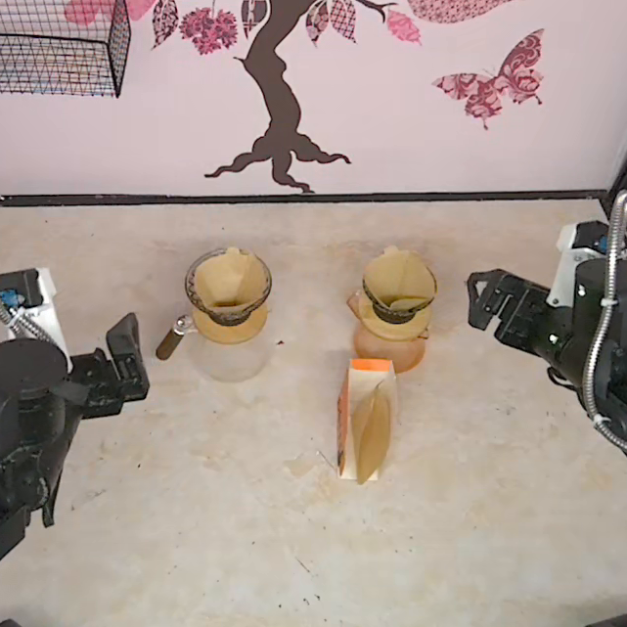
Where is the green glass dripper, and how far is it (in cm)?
(405, 308), 95.2 cm
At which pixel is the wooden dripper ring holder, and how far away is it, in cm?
(232, 335), 91.6 cm
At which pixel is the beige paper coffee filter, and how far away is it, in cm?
(234, 275), 92.9 cm
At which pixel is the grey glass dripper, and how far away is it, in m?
(229, 313), 0.876 m
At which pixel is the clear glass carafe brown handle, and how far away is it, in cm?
(224, 362), 102.5 cm
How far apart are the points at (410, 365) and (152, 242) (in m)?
0.462
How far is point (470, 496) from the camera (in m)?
0.915
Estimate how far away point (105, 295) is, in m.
1.092
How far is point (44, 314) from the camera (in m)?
0.583
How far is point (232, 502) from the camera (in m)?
0.902
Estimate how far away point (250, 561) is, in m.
0.852
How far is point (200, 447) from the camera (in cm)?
94.7
